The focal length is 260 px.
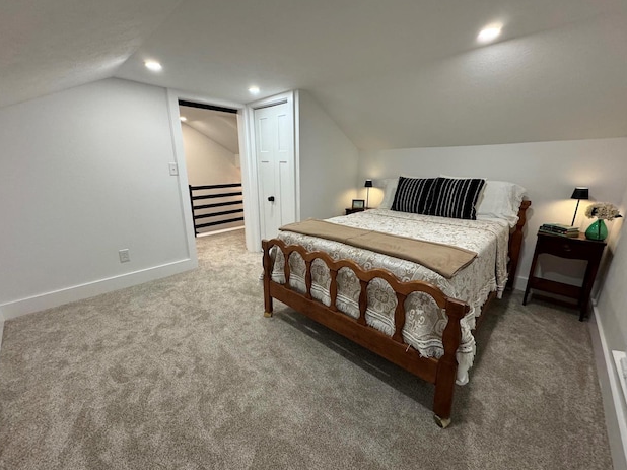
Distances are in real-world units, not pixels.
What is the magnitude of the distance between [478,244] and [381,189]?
2.03 m

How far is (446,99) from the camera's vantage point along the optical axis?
244 cm

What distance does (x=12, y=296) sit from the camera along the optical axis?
2.17 meters

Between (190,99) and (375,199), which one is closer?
(190,99)

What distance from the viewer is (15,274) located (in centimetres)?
215

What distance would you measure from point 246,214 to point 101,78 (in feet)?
6.66

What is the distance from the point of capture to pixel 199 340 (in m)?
1.90

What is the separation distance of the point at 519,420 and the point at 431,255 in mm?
900

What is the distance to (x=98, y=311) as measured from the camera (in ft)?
7.48

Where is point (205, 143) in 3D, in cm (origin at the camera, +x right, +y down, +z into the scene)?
(-222, -187, 538)

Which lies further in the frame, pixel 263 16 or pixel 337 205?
pixel 337 205

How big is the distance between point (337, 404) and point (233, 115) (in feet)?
13.3

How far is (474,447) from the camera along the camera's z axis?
1197mm

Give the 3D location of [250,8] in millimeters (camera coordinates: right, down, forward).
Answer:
(-340, -1211, 1404)

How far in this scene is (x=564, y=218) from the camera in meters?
2.44

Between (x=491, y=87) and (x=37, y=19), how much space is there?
2773 millimetres

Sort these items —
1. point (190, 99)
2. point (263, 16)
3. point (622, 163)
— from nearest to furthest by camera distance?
point (263, 16) < point (622, 163) < point (190, 99)

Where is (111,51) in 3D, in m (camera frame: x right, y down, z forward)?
(-1.28, -1.16, 1.65)

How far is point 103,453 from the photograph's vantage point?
3.82 feet

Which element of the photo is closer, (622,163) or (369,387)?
(369,387)

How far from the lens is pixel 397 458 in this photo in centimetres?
115

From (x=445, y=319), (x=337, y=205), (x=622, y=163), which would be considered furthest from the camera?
(x=337, y=205)

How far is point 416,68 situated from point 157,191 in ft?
9.04
